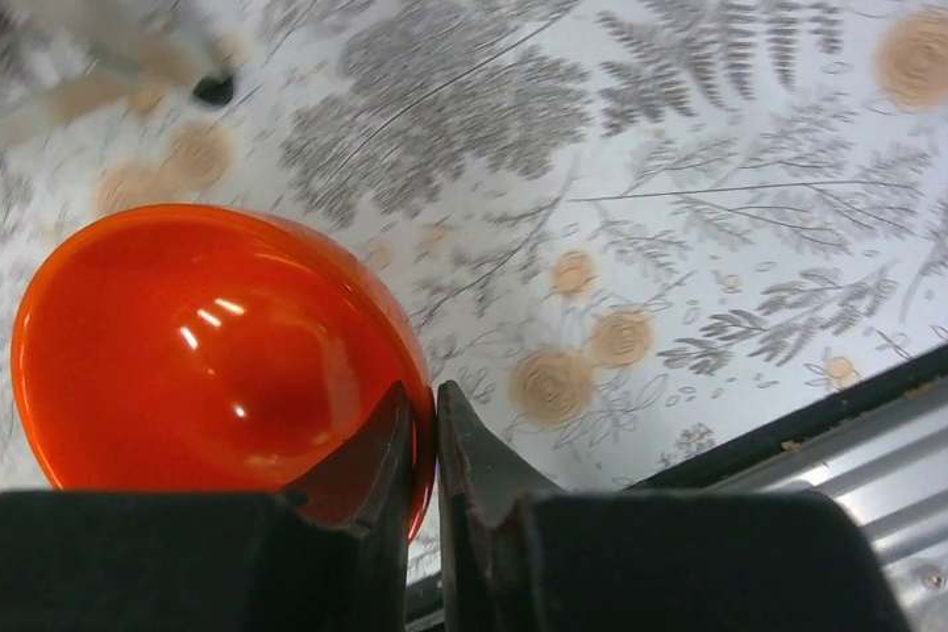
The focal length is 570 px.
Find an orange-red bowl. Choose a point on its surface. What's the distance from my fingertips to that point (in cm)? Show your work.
Where the fingertips would meet: at (425, 392), depth ≈ 14.9 cm
Orange-red bowl: at (215, 345), depth ≈ 17.1 cm
Ahead = object depth - fingertip depth = 17.1 - 14.9 = 2.2 cm
Right of the fingertips ≈ -6.3 cm
Down from the fingertips ≈ -1.1 cm
Total distance = √(ahead² + right² + down²) = √(2.2² + (-6.3)² + (-1.1)²) = 6.8 cm
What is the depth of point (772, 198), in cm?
25.7
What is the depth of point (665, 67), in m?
0.251
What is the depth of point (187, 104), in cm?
26.7
